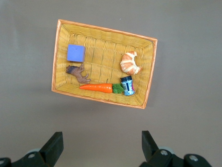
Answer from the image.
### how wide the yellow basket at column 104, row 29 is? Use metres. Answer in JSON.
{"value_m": 0.389}

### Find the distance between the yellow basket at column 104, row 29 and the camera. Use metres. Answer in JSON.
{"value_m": 0.504}

